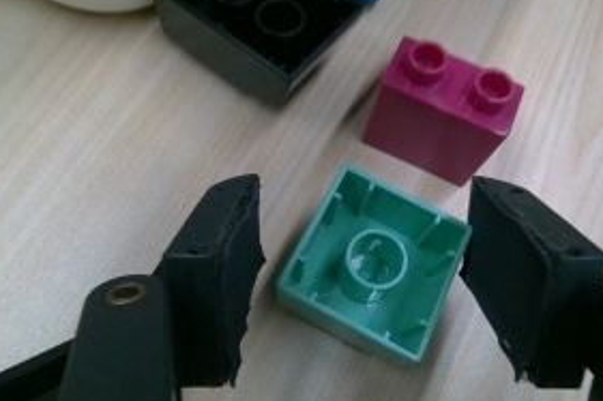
If a waterline drawn on the image rose steadily from its bottom edge, which of the magenta brick at (445, 110) or the green block at (331, 286) would it reach last?
Answer: the magenta brick
Using pixel coordinates with the origin at the top-left corner, does the green block at (331, 286) have a smaller x value than the magenta brick at (445, 110)?
Answer: yes
Suppose the green block at (331, 286) slid a tiny bit right within the picture. Would its on-screen distance from the magenta brick at (445, 110) grow?
Answer: no
Trimming the picture strip by strip from its top, does the green block at (331, 286) survive longer than the magenta brick at (445, 110)?
Answer: yes
